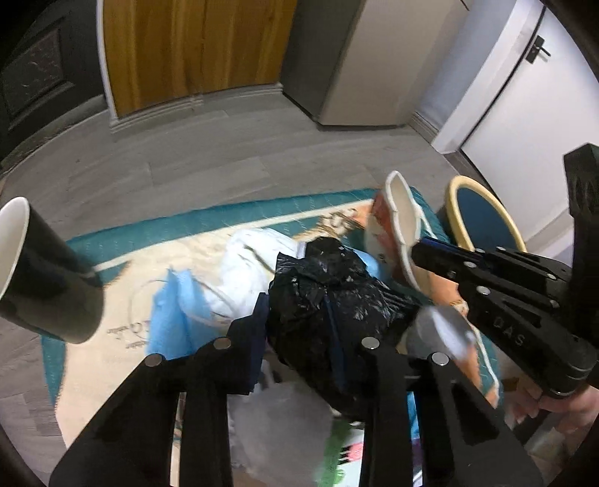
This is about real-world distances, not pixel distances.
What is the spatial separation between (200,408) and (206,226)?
0.182 m

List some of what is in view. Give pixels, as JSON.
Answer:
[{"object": "black plastic bag", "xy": [329, 299]}]

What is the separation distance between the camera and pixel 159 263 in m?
0.184

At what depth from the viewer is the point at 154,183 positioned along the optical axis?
0.496 metres

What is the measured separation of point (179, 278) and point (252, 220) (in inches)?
3.66

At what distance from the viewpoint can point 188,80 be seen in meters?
0.526

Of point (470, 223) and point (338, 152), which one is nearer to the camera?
point (470, 223)

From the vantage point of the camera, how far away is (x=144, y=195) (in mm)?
474

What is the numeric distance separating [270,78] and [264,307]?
0.869m

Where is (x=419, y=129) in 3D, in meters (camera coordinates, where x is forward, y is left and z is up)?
(0.958, -0.631, 0.598)

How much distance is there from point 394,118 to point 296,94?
0.432 metres

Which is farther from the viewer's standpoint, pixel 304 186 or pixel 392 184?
pixel 304 186

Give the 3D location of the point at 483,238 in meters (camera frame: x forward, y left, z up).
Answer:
(0.386, -0.413, 0.017)

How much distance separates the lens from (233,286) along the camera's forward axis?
0.181 meters

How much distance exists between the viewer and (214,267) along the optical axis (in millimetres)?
195

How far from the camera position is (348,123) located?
2.450 ft

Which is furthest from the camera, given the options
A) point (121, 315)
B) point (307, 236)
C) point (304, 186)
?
point (304, 186)

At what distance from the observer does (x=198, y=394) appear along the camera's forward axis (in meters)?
0.053
